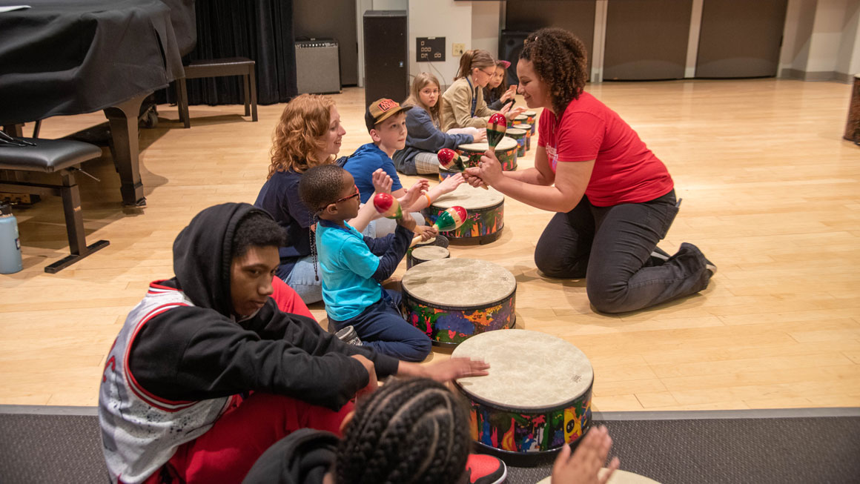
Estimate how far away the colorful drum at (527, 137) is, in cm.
594.1
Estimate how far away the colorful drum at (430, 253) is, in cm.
315.8
